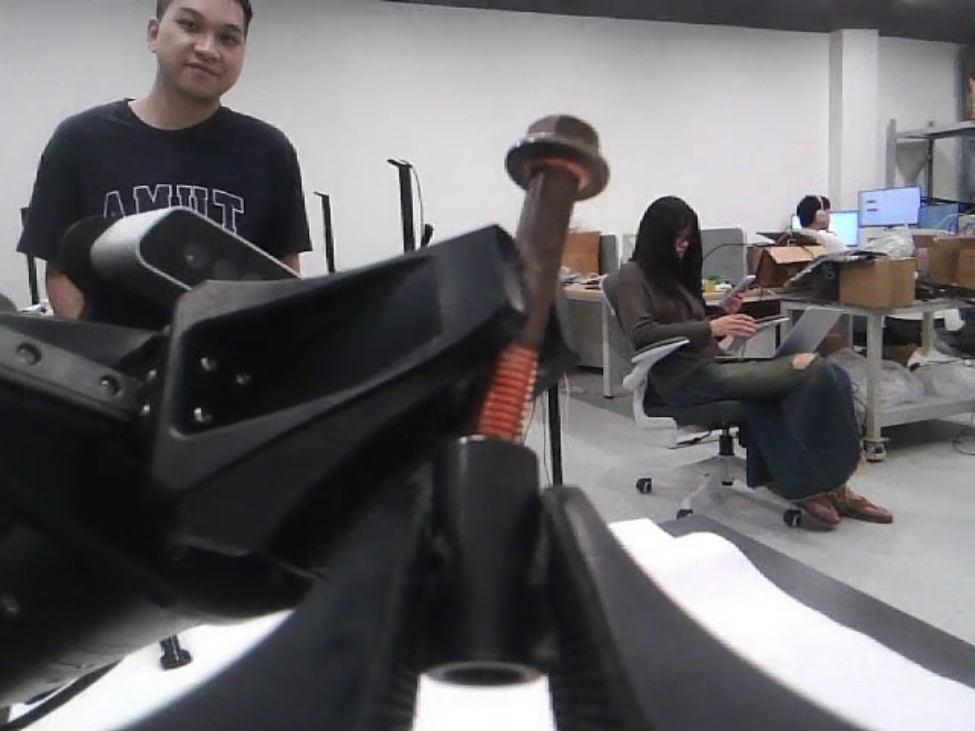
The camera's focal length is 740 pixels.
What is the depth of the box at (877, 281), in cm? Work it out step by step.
Actual size: about 21.3 cm
Opposite edges: (877, 259), (877, 308)
Apparent size = 308 - 259 = 49 px
Distance = focal length * actual size / apparent size = 740 * 21.3 / 49 = 321.7 cm
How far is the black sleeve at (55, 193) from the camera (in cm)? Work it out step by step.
Actual size: about 7.7 cm
Opposite edges: (34, 188), (79, 199)
Apparent size = sqrt((79 - 34)^2 + (199 - 188)^2) = 46 px
Distance = focal length * actual size / apparent size = 740 * 7.7 / 46 = 123.9 cm
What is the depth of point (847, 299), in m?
3.416
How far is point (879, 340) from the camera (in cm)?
334.6
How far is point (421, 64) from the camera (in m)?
4.688
